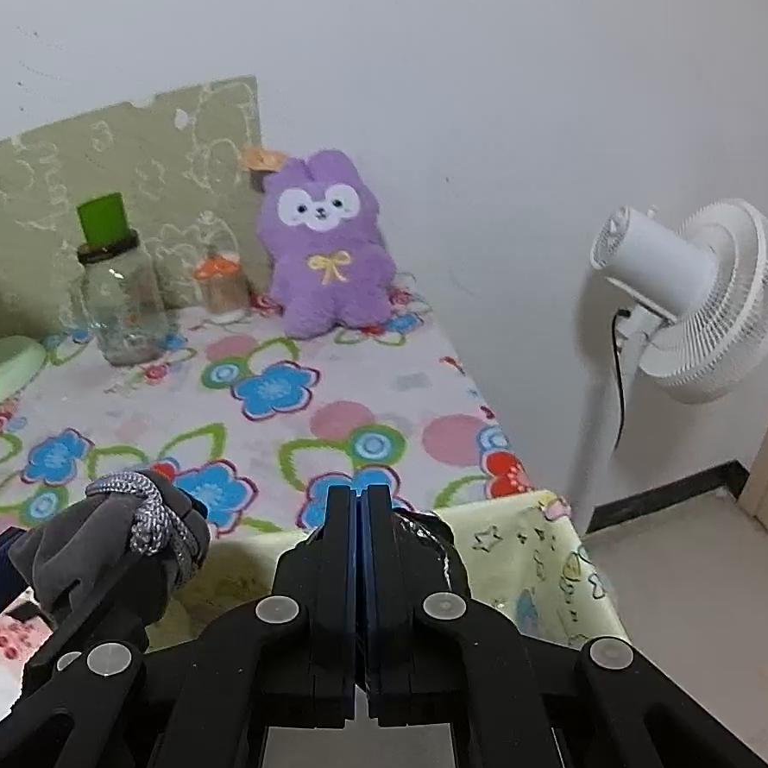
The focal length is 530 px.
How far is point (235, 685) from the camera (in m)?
0.06
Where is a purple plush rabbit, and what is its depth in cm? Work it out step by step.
Position in the image: (316, 226)
Edge pixels: (271, 252), (377, 232)
Size in the image = √((377 - 271)² + (252 - 232)²) = 108 px
Actual size ≈ 11.7 cm
Depth = focal length × actual size / size in the image = 530 × 11.7 / 108 = 57.4 cm
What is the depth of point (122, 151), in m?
0.57
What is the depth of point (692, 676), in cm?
76.8
